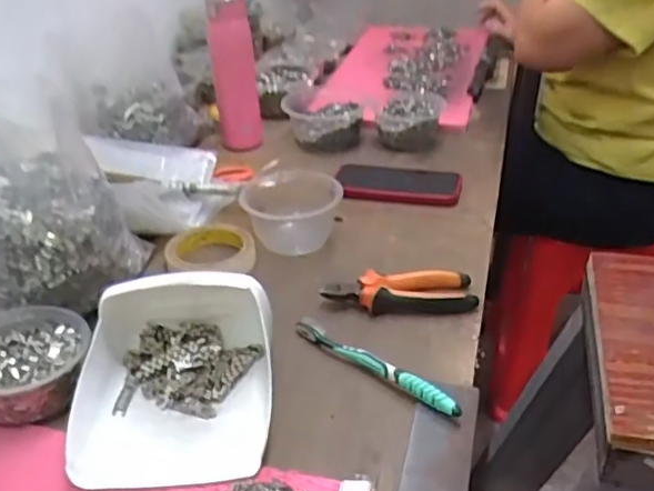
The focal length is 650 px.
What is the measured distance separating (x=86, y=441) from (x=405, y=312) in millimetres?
314

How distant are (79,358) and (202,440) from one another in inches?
5.05

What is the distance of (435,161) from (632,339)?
398mm

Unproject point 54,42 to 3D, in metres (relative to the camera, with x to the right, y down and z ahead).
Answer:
(-0.378, -0.281, 0.934)

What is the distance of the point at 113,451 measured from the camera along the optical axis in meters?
0.49

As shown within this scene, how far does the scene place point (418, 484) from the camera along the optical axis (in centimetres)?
46.5

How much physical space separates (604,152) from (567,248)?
0.22m

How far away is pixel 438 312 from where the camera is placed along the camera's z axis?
64.1 cm

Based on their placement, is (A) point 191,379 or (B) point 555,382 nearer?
(A) point 191,379

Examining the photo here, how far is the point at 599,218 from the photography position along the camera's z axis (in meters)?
1.25

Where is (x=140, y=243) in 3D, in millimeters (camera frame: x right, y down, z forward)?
(-207, -1, 730)

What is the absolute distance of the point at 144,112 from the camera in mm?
913

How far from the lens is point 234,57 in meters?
0.95

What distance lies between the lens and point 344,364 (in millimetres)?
588

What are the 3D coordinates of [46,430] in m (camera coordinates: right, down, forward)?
(-0.226, 0.149, 0.519)

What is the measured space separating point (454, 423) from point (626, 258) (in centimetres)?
39.3

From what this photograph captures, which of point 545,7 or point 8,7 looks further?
point 545,7

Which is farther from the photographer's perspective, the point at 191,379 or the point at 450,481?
the point at 191,379

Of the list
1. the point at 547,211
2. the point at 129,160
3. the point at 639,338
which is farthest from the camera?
the point at 547,211

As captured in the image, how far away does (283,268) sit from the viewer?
28.42 inches

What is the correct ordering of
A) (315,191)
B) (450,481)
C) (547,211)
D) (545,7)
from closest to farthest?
(450,481) < (315,191) < (545,7) < (547,211)

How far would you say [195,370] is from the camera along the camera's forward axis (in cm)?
55.9

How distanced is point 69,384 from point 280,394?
17.5 cm
